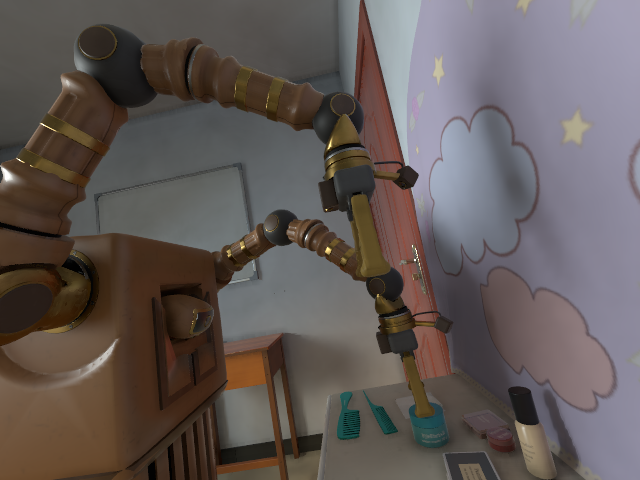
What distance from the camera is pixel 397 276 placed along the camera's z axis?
511 millimetres

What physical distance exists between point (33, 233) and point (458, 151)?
642 millimetres

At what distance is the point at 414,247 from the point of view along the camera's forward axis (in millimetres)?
1007

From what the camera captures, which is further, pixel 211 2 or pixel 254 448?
pixel 254 448

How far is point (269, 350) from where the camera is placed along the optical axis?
1.57 m

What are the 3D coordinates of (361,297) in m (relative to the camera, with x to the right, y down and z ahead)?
(0.288, 0.400, 1.881)

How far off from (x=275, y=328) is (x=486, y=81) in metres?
1.82

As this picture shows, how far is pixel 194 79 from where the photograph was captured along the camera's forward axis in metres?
0.34

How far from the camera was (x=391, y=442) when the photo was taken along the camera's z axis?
0.50 metres

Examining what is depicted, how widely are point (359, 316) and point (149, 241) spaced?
1588 millimetres

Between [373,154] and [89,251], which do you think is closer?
[89,251]

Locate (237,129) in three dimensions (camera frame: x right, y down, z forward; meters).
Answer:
(-0.651, -0.872, 2.135)

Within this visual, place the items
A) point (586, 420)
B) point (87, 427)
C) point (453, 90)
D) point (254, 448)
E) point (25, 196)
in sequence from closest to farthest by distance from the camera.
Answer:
point (25, 196)
point (586, 420)
point (87, 427)
point (453, 90)
point (254, 448)

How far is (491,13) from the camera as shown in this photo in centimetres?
35.2

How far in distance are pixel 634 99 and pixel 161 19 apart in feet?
6.74

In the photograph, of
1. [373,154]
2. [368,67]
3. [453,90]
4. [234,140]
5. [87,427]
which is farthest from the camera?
[234,140]

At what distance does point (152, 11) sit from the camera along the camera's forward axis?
146.3 centimetres

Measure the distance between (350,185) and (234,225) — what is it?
1820mm

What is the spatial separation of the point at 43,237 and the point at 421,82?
2.340 ft

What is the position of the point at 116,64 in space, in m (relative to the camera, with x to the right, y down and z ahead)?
(-0.244, -0.211, 0.325)

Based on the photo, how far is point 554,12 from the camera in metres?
0.27

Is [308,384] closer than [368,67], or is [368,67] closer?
[368,67]

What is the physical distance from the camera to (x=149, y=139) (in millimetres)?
2188
